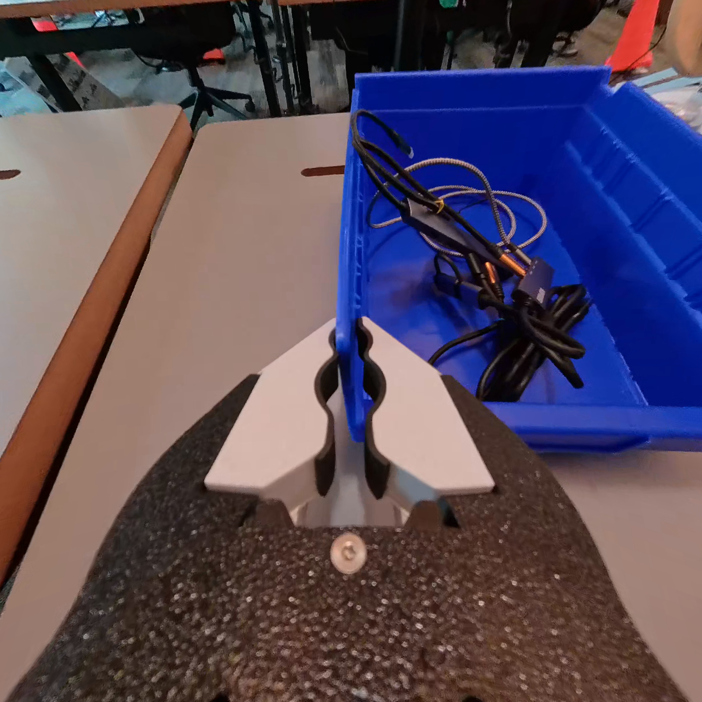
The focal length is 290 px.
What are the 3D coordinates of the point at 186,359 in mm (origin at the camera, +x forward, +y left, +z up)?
(226, 126, -6)

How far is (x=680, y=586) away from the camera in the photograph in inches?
5.74

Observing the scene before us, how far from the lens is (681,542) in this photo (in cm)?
15.5

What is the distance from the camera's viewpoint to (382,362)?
0.336 ft

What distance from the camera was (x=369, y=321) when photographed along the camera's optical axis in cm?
12.7

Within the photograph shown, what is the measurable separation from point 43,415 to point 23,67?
8.271 feet

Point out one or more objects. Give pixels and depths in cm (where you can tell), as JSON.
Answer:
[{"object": "grey table", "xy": [235, 285], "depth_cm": 26.6}, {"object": "dark adapter", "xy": [437, 224], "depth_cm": 19.2}, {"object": "blue plastic bin", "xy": [351, 243], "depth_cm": 15.1}, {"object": "orange-red cone", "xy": [634, 34], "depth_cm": 219.0}, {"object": "grey braided cable", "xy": [492, 195]}]

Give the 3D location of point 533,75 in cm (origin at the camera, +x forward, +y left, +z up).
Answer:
(24.9, -15.4, 23.3)

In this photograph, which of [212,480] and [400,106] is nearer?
[212,480]

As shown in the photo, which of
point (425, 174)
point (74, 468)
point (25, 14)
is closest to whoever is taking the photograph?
point (74, 468)

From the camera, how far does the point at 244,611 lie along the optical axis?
0.043 m

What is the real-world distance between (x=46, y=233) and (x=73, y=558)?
0.928 ft

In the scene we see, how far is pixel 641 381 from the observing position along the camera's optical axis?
0.201 meters

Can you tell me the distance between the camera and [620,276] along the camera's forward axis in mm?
219

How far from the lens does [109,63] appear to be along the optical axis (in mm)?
2883

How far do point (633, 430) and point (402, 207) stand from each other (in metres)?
0.171

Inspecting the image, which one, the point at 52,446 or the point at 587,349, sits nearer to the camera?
the point at 52,446

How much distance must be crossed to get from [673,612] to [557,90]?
369 mm
